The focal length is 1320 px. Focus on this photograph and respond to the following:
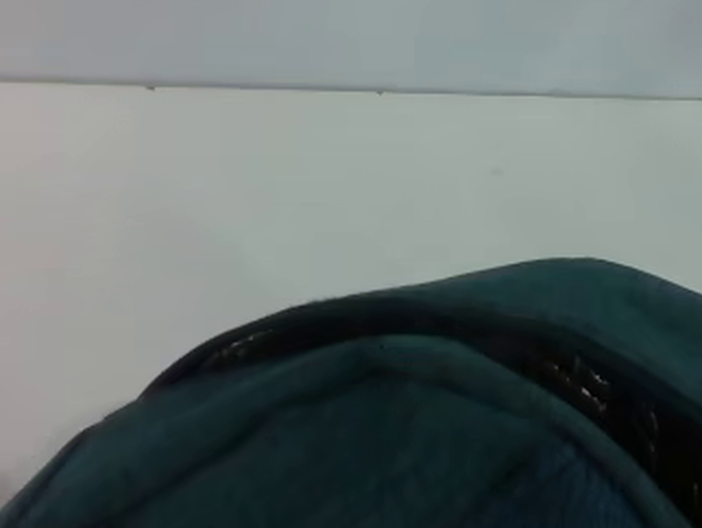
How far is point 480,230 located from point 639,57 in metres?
0.200

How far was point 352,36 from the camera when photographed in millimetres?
535

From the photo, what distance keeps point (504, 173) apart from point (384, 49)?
9.4 centimetres

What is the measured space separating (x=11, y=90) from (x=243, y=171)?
8.8 cm

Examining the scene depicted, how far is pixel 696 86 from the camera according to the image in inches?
31.70

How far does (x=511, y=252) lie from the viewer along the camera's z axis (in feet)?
1.898

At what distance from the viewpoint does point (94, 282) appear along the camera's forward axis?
0.415m

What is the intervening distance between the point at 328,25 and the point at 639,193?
0.244 metres

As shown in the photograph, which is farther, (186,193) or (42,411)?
(186,193)

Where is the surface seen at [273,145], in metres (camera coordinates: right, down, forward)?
(-0.030, -0.046, 0.516)

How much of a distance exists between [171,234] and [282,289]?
0.044m

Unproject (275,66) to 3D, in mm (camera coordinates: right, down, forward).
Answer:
(-29, -77, 524)

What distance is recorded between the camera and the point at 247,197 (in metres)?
0.487

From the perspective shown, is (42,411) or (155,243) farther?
(155,243)

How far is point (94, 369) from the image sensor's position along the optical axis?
0.393 metres

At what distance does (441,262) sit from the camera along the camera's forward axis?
0.539 meters

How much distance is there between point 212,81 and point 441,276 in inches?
4.62

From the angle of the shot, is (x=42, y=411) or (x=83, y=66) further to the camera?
(x=83, y=66)

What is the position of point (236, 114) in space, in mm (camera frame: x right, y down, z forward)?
(-43, -57, 513)

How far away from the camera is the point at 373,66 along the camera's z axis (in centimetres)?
56.6

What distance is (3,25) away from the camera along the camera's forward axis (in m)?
0.421
